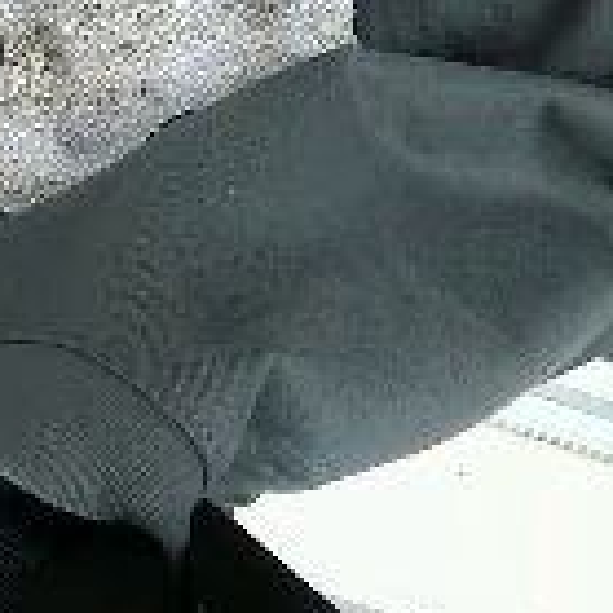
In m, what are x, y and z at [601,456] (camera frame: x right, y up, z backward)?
(0.110, -0.057, -0.396)

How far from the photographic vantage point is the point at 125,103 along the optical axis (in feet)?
1.052

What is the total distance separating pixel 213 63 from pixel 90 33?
39mm

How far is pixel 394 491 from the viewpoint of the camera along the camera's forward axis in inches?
15.87

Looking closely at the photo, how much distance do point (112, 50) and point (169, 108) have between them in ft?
0.080

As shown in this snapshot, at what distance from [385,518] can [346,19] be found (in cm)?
19.7

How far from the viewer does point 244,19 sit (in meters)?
0.311

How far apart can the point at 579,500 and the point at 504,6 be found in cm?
19.6

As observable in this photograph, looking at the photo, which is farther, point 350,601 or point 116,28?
point 350,601

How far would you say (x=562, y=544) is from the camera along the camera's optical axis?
16.34 inches

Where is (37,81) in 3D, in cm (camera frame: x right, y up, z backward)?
(-8.4, 7.1, -31.7)

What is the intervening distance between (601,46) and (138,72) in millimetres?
133

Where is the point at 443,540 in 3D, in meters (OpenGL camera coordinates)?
(0.055, -0.095, -0.414)

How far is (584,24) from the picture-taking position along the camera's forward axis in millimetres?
303

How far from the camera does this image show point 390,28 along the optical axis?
308mm

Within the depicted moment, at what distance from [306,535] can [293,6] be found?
8.22 inches

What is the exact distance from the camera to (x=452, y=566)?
1.377 ft

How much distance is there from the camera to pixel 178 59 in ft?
1.034

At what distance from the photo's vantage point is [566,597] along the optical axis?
0.427 metres
